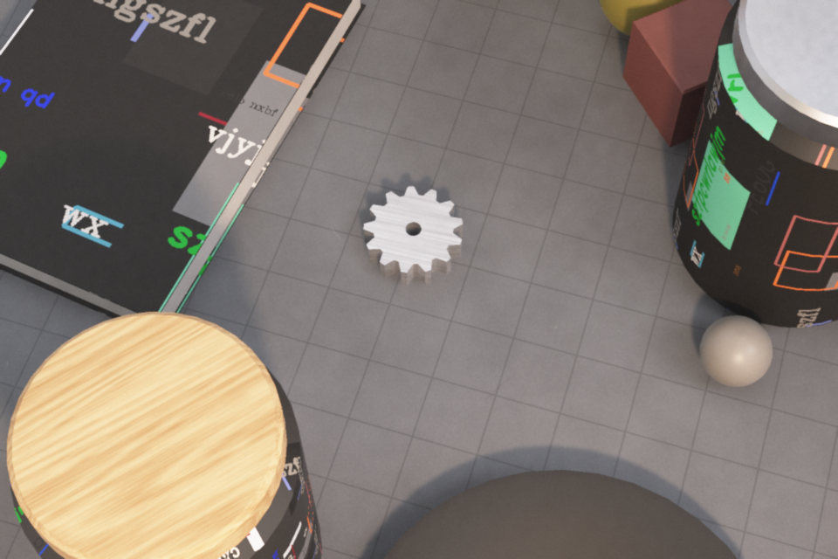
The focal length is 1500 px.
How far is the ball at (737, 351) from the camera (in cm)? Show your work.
Actual size ≈ 2.7 cm
Edges: (699, 351), (772, 351)
Apparent size = 772 - 699 = 73 px
Depth = focal length · actual size / apparent size = 1500 · 2.7 / 73 = 55.5 cm
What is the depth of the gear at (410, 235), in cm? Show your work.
Actual size ≈ 4.0 cm
Edges: (364, 235), (462, 235)
Apparent size = 462 - 364 = 98 px
Depth = focal length · actual size / apparent size = 1500 · 4.0 / 98 = 61.2 cm
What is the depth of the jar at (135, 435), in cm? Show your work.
Actual size ≈ 8.7 cm
Edges: (8, 435), (299, 435)
Apparent size = 299 - 8 = 291 px
Depth = focal length · actual size / apparent size = 1500 · 8.7 / 291 = 44.8 cm
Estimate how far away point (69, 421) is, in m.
0.45
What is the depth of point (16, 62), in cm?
63.5
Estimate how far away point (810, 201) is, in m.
0.51
